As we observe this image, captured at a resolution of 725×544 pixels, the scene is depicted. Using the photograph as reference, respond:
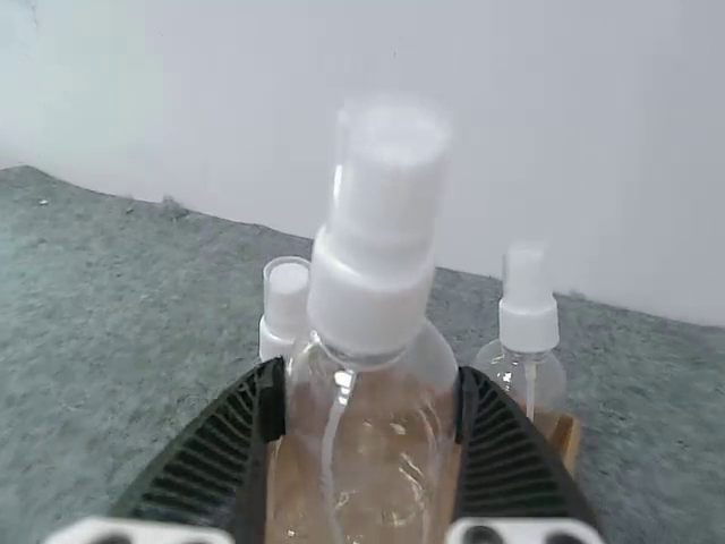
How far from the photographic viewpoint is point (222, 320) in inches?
15.64

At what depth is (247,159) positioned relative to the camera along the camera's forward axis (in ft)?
1.56

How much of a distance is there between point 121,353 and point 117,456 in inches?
3.66

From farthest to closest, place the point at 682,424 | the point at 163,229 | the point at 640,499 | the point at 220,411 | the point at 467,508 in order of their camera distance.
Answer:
1. the point at 163,229
2. the point at 682,424
3. the point at 640,499
4. the point at 220,411
5. the point at 467,508

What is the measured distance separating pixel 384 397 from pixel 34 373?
326 mm

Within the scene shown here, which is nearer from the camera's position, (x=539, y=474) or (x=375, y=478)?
(x=539, y=474)

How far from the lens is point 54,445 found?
0.959 feet

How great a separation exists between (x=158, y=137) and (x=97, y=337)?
218 mm

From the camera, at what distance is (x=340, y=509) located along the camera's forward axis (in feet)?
0.42

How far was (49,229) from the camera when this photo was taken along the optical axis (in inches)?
20.20

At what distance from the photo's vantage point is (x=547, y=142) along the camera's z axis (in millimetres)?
374

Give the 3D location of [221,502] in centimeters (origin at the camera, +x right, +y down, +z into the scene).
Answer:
(-2.5, 3.7, 8.3)

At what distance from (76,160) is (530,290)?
0.54 metres

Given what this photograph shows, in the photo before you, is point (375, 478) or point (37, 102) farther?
point (37, 102)

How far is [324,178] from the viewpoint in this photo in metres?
0.46

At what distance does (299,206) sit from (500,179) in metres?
0.19

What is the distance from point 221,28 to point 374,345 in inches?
15.84

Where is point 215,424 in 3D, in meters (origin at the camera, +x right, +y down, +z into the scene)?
(-0.031, 0.030, 0.100)

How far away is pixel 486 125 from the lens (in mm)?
384

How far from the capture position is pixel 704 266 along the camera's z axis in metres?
0.37

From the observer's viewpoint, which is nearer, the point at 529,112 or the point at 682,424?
the point at 682,424

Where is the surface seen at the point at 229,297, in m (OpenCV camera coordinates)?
(-0.119, 0.020, 0.423)

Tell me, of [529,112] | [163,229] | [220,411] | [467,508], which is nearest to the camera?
[467,508]
